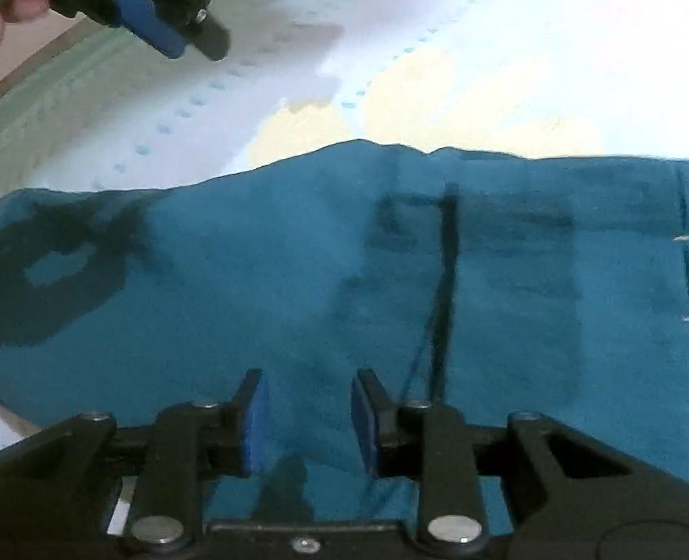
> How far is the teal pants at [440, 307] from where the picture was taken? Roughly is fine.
I'd estimate 22cm.
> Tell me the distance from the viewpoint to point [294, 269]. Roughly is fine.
25cm from the camera.
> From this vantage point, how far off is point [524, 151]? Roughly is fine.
Close to 27cm.
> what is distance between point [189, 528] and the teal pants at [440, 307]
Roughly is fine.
Around 18cm.
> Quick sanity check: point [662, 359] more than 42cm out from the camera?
No.
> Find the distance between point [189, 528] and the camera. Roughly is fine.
I'd estimate 6cm.
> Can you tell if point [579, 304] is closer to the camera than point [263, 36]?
Yes.
